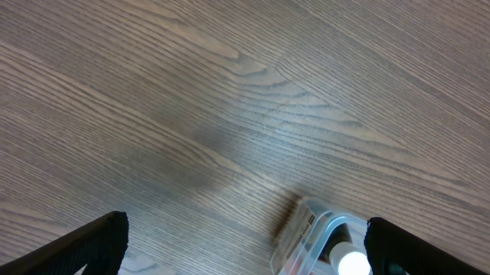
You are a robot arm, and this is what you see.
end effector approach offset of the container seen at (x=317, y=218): 12.0 cm
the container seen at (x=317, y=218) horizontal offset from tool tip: right: 7.3 cm
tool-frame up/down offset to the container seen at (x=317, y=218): down: 11.2 cm
